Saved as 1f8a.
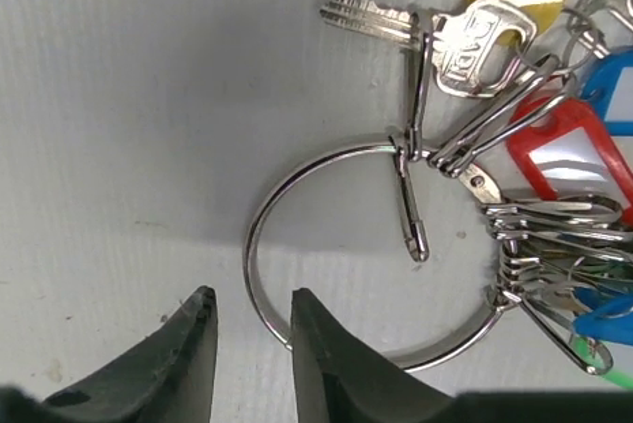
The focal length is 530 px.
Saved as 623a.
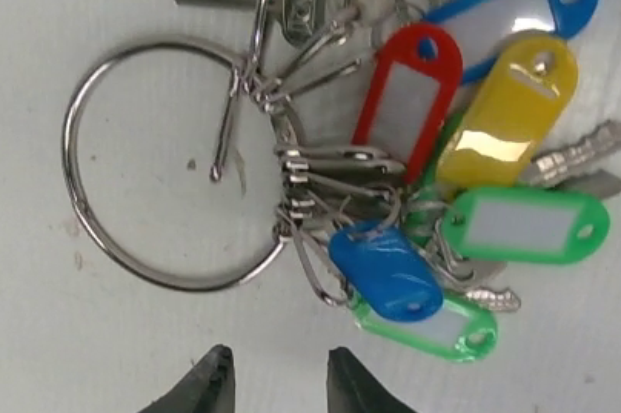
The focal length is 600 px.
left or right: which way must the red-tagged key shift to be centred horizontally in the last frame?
left
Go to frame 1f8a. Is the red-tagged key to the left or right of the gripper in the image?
right
